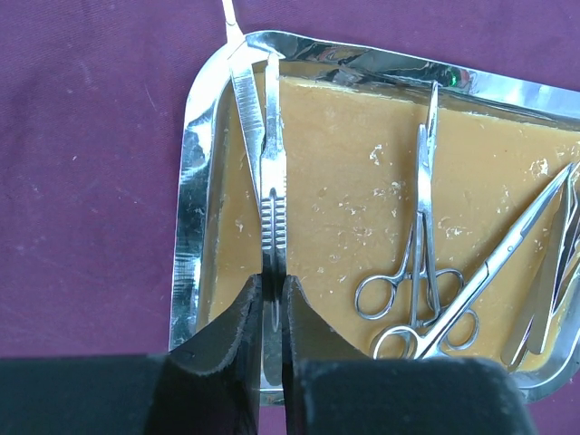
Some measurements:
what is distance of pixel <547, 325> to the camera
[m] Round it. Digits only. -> 0.21
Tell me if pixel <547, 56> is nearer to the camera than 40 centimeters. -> yes
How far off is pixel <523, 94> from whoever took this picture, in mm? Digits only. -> 174
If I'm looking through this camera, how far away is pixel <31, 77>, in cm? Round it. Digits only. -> 15
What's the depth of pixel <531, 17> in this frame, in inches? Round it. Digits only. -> 7
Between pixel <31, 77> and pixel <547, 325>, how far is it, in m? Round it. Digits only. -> 0.29
